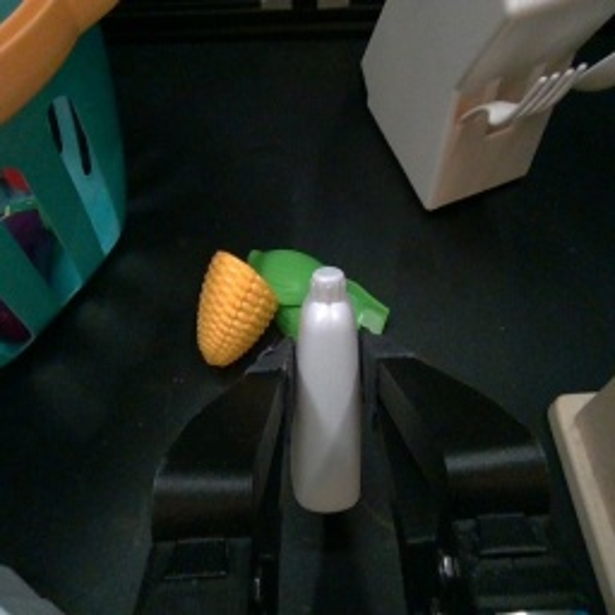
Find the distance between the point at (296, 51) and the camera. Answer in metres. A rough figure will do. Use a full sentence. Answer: The point at (296, 51) appears at a camera distance of 0.34m.
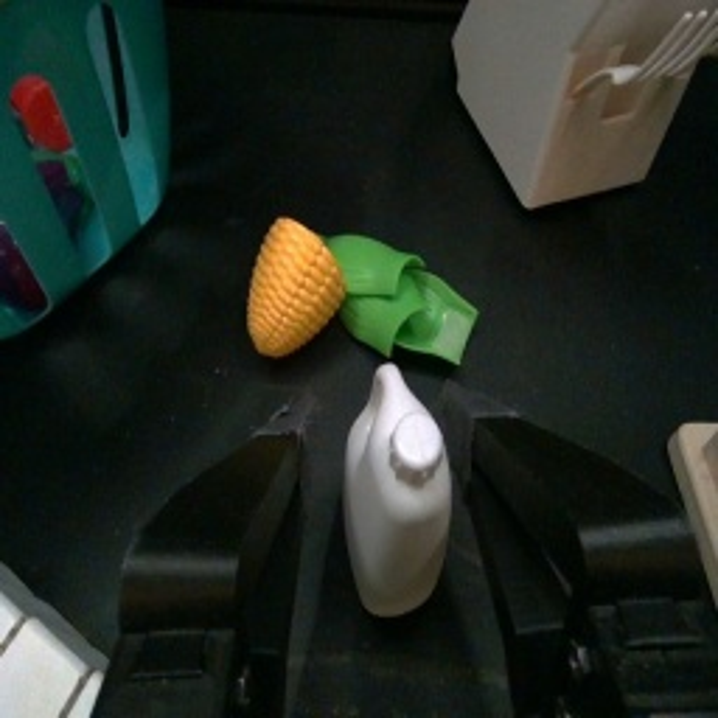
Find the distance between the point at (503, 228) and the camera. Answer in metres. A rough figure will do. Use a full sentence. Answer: The point at (503, 228) appears at a camera distance of 0.23m.
